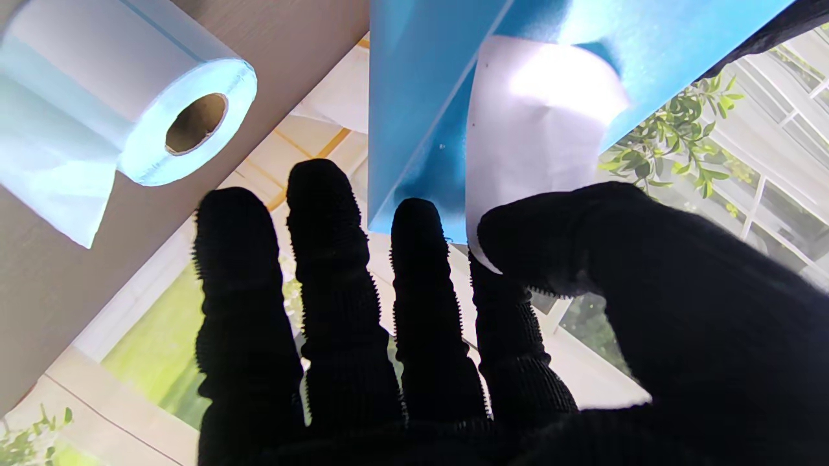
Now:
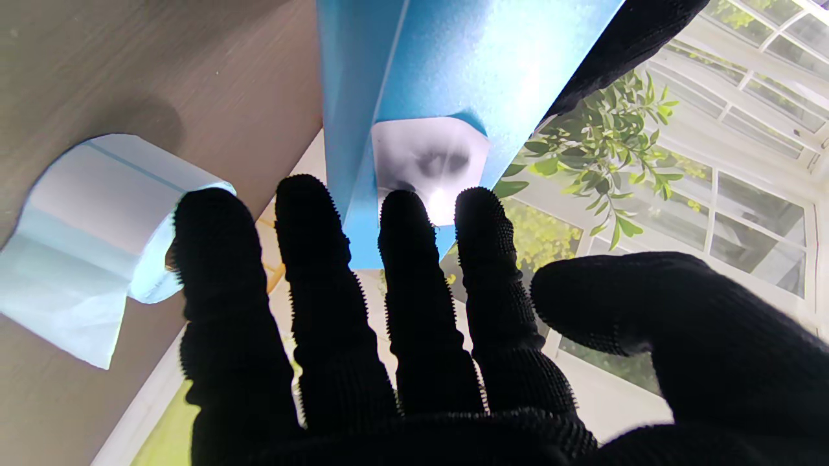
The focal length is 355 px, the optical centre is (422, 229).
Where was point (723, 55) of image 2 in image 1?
[802, 55]
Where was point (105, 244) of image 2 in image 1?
[97, 100]
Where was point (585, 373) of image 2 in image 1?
[579, 355]
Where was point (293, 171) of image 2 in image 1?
[317, 85]
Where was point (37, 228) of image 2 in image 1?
[18, 64]
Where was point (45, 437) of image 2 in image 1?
[23, 309]
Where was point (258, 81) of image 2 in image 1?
out of view
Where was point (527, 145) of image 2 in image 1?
hidden
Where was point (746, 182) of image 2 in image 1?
[790, 198]
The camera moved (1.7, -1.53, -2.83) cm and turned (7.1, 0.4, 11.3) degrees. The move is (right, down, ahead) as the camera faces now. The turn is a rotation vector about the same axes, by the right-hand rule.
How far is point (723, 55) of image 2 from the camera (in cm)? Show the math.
In image 1: (802, 55)
Lens distortion: too large to triangulate
Depth by eye ~ 70.2 cm
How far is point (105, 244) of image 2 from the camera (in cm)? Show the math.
In image 1: (97, 100)
Lens distortion: small
With the camera's turn undone = (97, 100) rotated by (-7.1, -0.4, -11.3) degrees = (86, 211)
Parallax in y = 211 - 244 = -33 px
Pixels from centre = 211 - 229 = -18 px
Depth = (focal length * move down - pixels from centre * move ahead) / parallax = (355 * (-1.53) - (-18) * (-2.83)) / (-33) = (-543.15 - 50.94) / (-33) = -594.09 / (-33) = 18.0 cm
